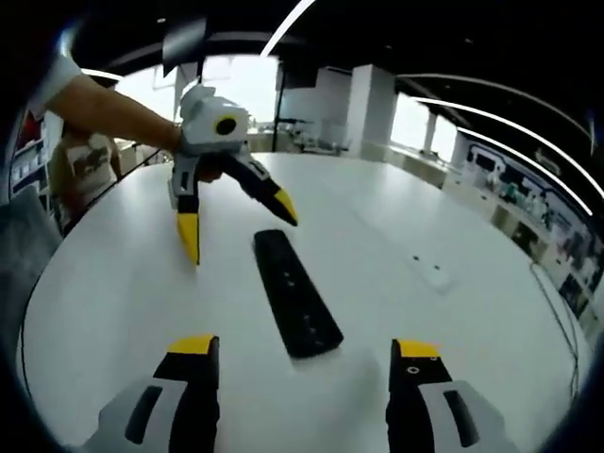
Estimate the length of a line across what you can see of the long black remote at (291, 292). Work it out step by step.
Physical size: about 4.0 cm
Endpoints: (270, 303), (311, 283)
Size in the image = sqrt((311 - 270)^2 + (303 - 283)^2) = 46 px
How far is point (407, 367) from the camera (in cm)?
7.0
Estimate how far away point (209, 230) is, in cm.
24.8
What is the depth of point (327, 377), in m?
0.118
